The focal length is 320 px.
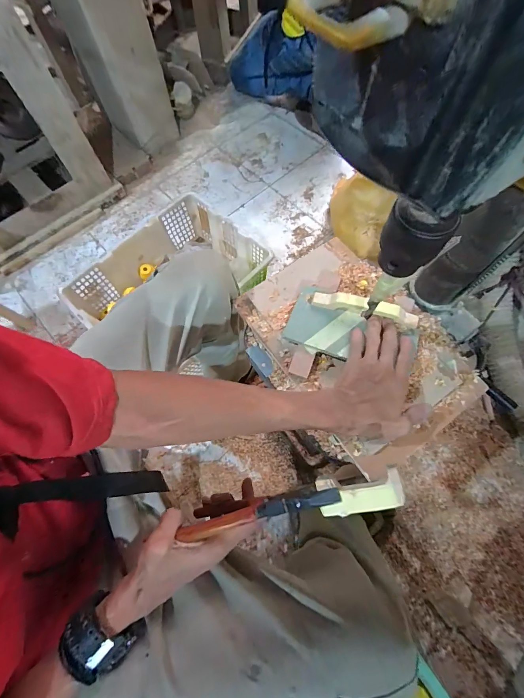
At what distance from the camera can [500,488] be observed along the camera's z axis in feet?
2.537

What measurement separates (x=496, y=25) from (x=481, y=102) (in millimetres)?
21

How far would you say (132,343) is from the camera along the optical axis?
1.317 ft

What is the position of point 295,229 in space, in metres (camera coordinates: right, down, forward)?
(0.113, -0.404, 1.072)

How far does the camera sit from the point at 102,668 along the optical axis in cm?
28.1

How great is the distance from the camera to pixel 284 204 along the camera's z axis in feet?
3.668

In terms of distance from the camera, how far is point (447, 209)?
14.9 centimetres

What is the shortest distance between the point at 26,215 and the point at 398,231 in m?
1.212

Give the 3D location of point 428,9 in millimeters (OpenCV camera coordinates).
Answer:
(39, -80, 74)

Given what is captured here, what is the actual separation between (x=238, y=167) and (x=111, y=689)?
1332mm

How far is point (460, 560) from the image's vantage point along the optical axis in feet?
2.362

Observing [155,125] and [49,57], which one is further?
[49,57]

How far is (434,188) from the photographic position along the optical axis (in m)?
0.123

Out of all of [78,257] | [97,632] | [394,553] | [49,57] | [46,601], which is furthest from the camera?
[49,57]

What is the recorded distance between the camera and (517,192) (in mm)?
327

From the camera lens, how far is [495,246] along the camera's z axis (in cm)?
40.0

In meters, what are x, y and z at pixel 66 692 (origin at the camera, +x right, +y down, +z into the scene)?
(-0.158, 0.279, 0.257)

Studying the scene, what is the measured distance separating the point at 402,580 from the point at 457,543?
0.153m

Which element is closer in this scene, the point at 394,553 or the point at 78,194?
the point at 394,553

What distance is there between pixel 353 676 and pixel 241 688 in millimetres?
96

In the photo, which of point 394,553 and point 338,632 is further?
point 394,553

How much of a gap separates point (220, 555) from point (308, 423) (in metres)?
0.155

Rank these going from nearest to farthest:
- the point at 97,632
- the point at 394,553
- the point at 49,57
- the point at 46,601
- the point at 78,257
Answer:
the point at 97,632, the point at 46,601, the point at 394,553, the point at 78,257, the point at 49,57
